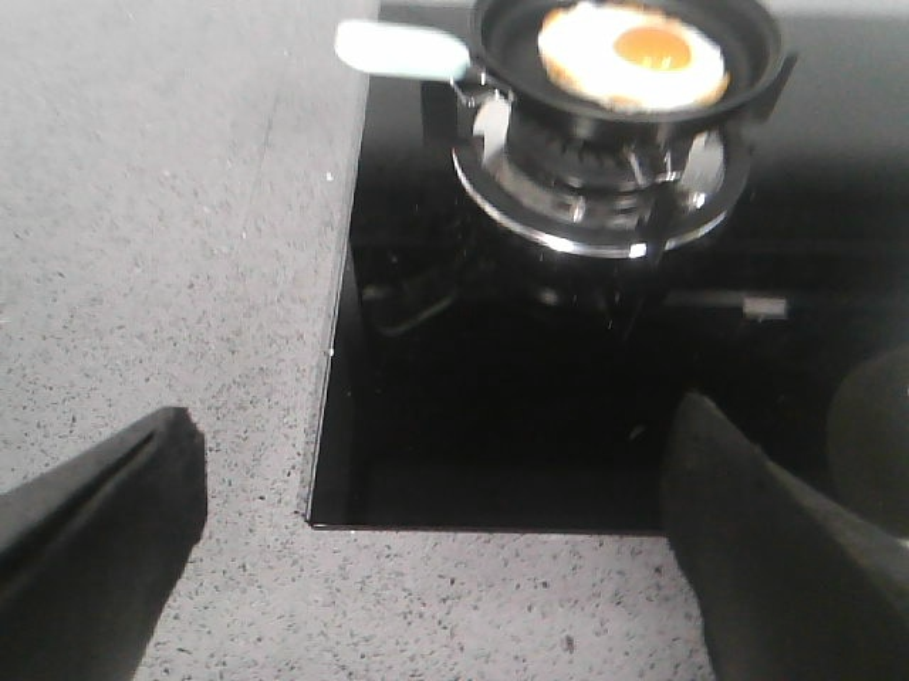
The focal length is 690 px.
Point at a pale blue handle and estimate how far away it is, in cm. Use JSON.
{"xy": [379, 48], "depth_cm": 30.9}
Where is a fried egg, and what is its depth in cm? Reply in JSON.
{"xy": [627, 57], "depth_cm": 37.1}
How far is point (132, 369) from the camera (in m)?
0.346
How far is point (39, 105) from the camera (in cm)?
46.2
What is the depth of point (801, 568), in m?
0.075
